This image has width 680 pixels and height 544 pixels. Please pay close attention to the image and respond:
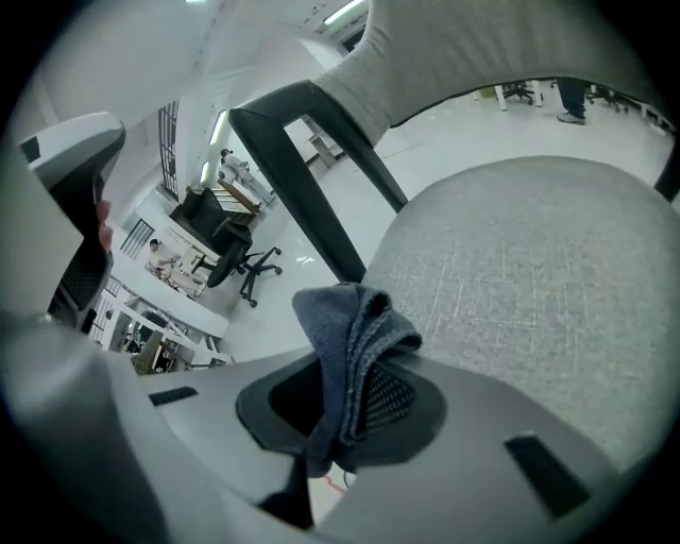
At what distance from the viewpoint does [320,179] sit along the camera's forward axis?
9.137 ft

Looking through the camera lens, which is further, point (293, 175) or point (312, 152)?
point (312, 152)

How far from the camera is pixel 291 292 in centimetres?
115.0

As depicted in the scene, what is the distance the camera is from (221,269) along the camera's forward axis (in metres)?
1.13

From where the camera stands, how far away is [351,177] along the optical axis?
72.47 inches

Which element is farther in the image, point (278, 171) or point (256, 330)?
point (256, 330)

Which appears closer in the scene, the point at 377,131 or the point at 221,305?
the point at 377,131

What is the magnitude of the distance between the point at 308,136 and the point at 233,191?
2.13 meters

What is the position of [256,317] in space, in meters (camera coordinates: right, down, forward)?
(-0.770, 0.436, 1.238)

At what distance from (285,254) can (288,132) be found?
10.278 feet

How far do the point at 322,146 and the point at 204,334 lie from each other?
3.68 m

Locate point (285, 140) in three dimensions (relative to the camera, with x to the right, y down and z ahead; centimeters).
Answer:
(-5.3, -11.1, 11.4)

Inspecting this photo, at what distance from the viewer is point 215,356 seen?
1.08 meters

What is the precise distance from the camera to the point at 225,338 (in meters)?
1.37

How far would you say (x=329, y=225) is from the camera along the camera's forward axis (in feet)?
0.49

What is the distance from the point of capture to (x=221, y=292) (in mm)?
1697

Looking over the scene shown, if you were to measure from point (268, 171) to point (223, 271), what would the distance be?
1.37 m

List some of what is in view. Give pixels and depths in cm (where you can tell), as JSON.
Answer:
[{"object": "grey woven seat", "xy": [532, 266]}, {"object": "black armrest support", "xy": [296, 183], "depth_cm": 12.6}, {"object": "folded dark blue cloth", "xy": [349, 345]}]
